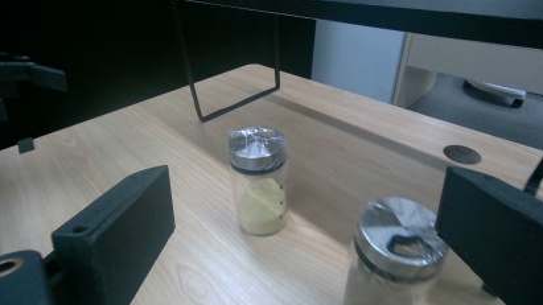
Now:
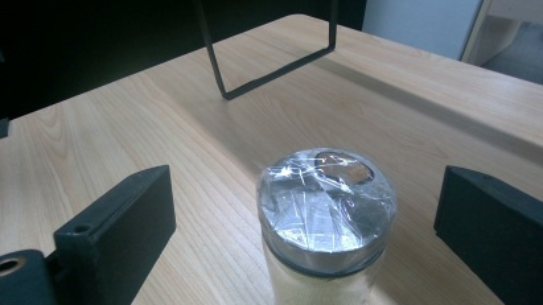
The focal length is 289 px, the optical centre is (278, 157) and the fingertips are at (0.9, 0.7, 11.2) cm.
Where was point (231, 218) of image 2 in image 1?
[211, 188]
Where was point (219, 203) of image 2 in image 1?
[203, 181]
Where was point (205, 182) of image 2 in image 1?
[192, 170]
